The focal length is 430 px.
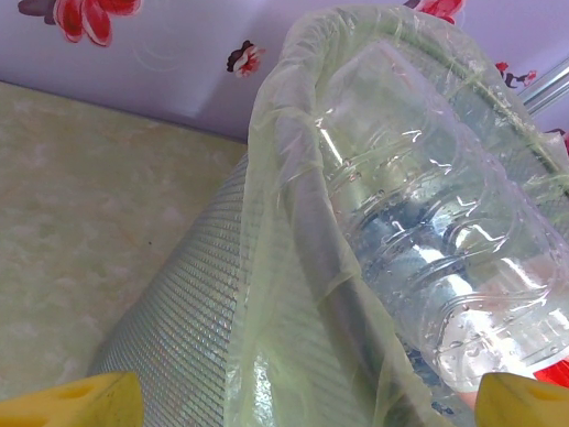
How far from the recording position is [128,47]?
0.41 metres

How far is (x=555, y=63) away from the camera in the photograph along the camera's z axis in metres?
0.62

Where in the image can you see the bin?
[172,332]

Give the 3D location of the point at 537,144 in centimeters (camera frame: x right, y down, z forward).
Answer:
(15.9, -4.3, 26.5)

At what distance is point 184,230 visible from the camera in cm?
42.5

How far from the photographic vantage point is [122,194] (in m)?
0.40

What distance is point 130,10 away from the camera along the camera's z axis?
1.265ft

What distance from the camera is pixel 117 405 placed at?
8.3cm

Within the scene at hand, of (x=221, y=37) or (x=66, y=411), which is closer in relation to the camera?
(x=66, y=411)

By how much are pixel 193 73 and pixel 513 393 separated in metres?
0.45

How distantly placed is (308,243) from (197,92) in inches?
16.88

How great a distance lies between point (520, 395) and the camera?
7.4cm

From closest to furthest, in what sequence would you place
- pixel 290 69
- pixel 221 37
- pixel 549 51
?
1. pixel 290 69
2. pixel 221 37
3. pixel 549 51

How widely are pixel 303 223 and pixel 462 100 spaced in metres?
0.20

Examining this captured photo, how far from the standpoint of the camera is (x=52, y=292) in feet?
1.06

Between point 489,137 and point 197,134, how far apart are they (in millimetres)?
334

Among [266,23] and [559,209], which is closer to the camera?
[559,209]

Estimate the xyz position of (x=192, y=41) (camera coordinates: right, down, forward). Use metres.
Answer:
(-0.089, -0.167, 0.429)
